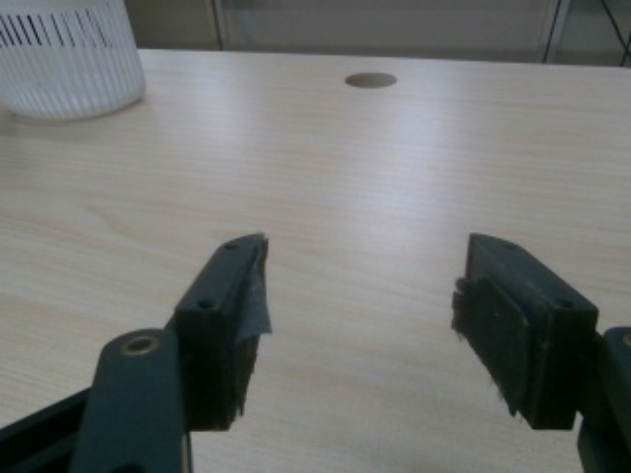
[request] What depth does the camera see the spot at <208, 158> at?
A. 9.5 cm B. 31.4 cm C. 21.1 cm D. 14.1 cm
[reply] B. 31.4 cm
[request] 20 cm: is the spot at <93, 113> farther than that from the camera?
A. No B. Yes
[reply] B. Yes
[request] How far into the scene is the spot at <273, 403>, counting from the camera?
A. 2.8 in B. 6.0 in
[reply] B. 6.0 in
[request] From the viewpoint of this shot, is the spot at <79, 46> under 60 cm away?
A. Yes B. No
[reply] A. Yes
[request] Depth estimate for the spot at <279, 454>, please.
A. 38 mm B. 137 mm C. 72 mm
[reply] B. 137 mm
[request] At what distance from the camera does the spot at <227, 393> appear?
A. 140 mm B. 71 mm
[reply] B. 71 mm
